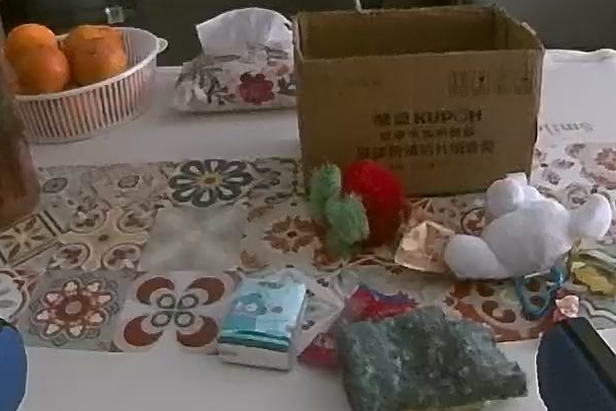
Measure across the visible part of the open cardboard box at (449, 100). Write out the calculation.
Real span ≈ 23.4 cm
Endpoints: (295, 107), (542, 97)
Apparent span = √((542 − 295)² + (107 − 97)²) = 247 px
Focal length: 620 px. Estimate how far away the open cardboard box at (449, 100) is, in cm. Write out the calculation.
Depth = focal length × real span ÷ apparent span = 620 × 23.4 ÷ 247 = 58.7 cm
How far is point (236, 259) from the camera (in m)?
0.55
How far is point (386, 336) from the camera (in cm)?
41.2
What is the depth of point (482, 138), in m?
0.57
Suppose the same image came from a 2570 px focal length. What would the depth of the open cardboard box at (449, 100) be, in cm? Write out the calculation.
Depth = focal length × real span ÷ apparent span = 2570 × 23.4 ÷ 247 = 243.5 cm
